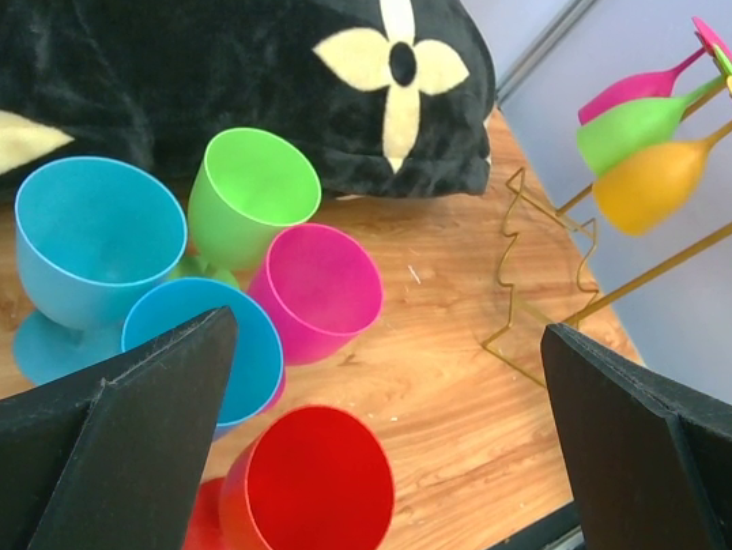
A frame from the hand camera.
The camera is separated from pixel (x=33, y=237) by 31cm.
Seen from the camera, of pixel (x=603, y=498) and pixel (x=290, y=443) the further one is pixel (x=290, y=443).
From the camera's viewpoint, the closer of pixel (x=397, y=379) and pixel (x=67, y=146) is pixel (x=67, y=146).
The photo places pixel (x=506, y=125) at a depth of 98cm.
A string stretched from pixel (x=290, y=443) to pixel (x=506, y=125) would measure 82cm.
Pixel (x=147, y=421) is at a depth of 10cm.
